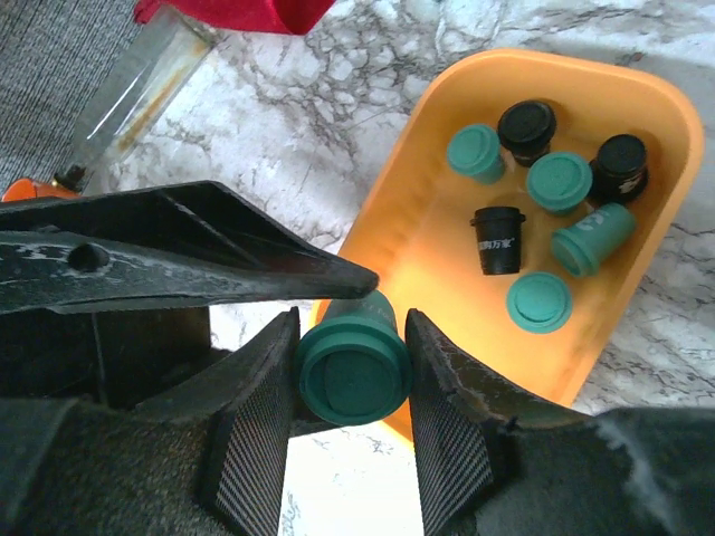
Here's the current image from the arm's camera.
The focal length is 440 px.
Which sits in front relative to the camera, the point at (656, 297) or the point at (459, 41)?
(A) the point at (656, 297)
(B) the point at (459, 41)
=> A
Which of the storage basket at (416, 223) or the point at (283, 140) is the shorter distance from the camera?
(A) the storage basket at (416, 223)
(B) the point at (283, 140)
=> A
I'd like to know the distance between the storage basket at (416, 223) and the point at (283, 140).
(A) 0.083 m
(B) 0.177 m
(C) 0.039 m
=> B
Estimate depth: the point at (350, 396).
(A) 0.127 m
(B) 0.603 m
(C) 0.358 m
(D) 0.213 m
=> A
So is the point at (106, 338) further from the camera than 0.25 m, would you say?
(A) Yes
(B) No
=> B
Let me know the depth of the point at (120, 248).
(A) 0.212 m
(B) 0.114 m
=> B
